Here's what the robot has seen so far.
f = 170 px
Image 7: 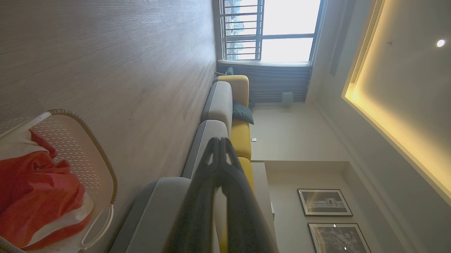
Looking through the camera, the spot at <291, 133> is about 10.6 ft away.
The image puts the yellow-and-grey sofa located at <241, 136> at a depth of 8.4 ft.
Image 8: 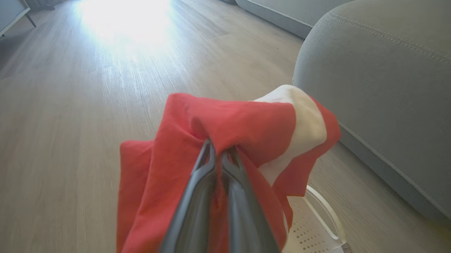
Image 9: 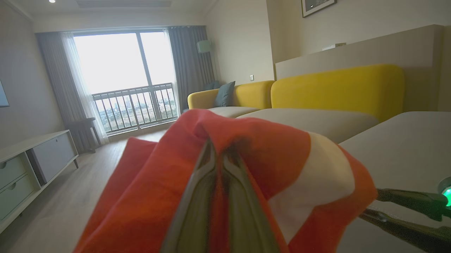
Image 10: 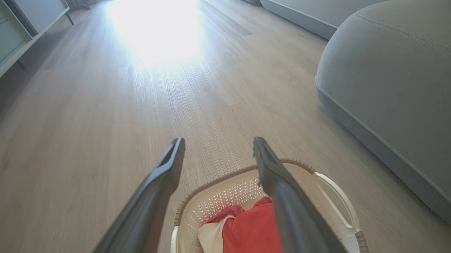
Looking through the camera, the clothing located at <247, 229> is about 1.2 ft away.
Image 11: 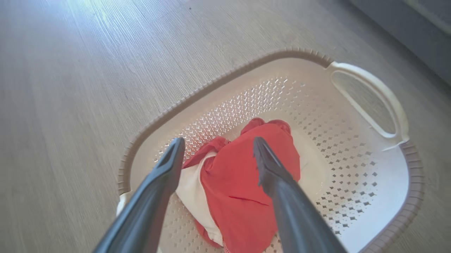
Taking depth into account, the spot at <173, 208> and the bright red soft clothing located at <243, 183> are 0.3 ft apart.
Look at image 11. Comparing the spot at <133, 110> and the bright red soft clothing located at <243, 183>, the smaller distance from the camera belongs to the bright red soft clothing located at <243, 183>.
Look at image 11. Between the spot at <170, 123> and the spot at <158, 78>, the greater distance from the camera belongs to the spot at <158, 78>.
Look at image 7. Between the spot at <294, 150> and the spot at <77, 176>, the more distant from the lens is the spot at <294, 150>.
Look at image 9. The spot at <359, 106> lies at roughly 4.1 ft from the camera.
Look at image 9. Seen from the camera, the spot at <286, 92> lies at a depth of 6.1 ft.
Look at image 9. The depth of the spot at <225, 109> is 7.9 ft.
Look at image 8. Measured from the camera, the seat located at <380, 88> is 1.1 ft away.
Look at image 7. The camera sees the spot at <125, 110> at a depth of 2.4 ft.
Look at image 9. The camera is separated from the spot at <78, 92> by 9.3 ft.
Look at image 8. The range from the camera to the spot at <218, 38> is 3.6 ft.
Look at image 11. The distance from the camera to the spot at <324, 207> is 0.9 ft.
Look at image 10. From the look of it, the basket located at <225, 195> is 1.3 ft from the camera.
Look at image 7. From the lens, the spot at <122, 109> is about 2.4 ft away.
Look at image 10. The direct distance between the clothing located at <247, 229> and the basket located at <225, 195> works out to 0.3 ft.
